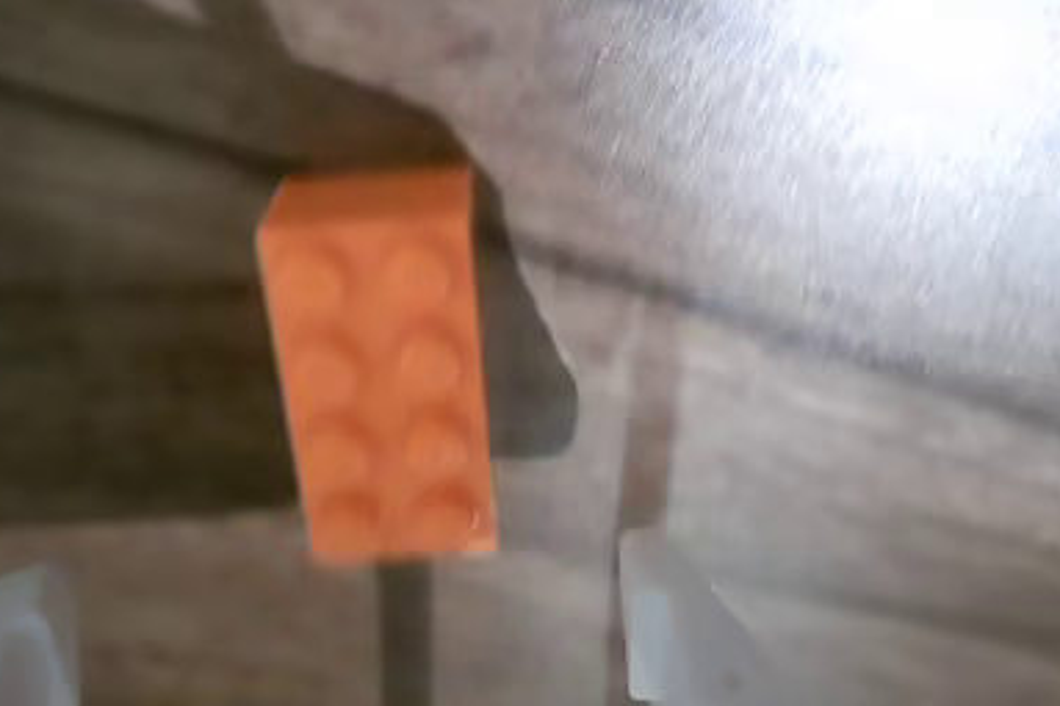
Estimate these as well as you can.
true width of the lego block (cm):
2.0
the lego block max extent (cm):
4.0
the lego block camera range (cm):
9.1
